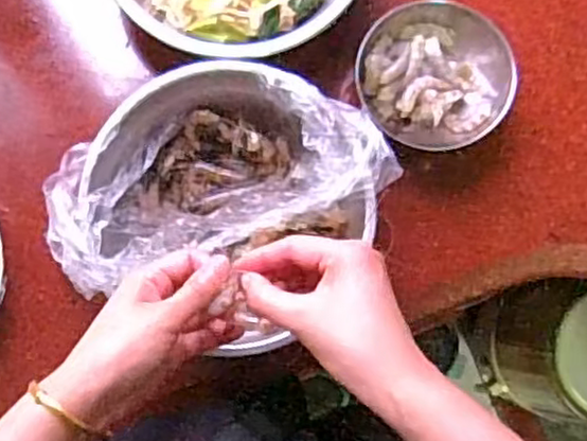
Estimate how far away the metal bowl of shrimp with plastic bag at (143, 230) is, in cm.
54.1
